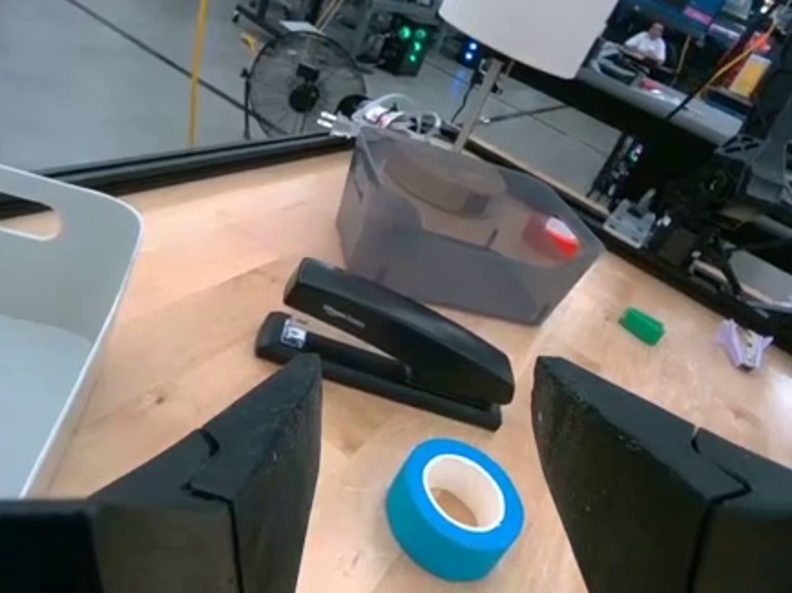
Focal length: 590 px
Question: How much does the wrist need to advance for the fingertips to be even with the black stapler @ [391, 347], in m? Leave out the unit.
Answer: 0.206

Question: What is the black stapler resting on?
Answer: The black stapler is resting on the wooden table.

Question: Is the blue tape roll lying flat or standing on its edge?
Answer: The blue tape roll is lying flat.

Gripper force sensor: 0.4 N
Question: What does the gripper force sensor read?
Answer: The gripper force sensor reads 0.4 N.

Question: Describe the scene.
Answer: A light wooden table holds a black stapler, a roll of blue tape, a grey translucent bin, a white bin and a few small items, including a green one and a purple one. Two dark gripper fingers reach in from the bottom of the view. Behind the table are a fan, other equipment and a person in a workshop-like space.

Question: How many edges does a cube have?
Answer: Twelve edges

